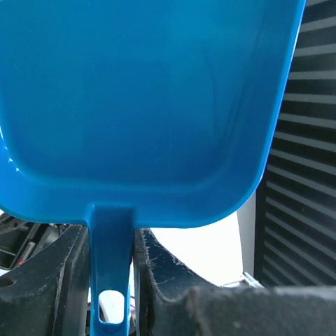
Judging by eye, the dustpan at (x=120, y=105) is 12.5 centimeters from the camera.
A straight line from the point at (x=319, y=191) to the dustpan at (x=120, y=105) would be 255.7 centimeters long.
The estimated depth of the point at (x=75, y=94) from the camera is 12.1 centimeters.
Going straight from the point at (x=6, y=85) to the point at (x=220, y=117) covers 9.0 centimeters.
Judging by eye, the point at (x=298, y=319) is 3.3 centimeters from the camera.
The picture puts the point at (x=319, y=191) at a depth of 240.4 centimeters.
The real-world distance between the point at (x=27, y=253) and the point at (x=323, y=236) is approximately 253.2 centimeters.
